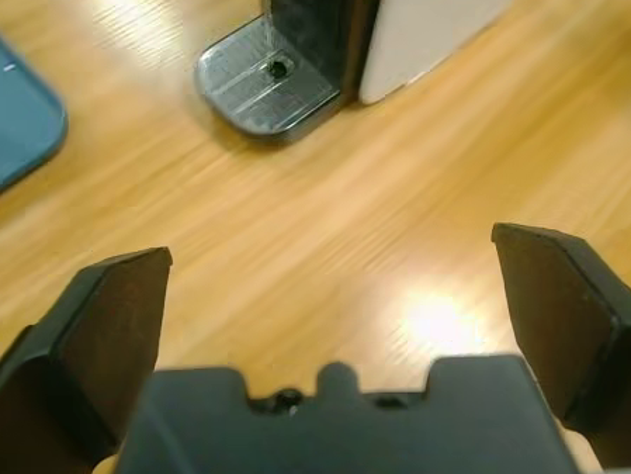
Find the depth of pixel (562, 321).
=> Its depth is about 3.4 in.
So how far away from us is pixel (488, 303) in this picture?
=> Somewhere near 11.1 in.
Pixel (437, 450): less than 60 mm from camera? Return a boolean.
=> true
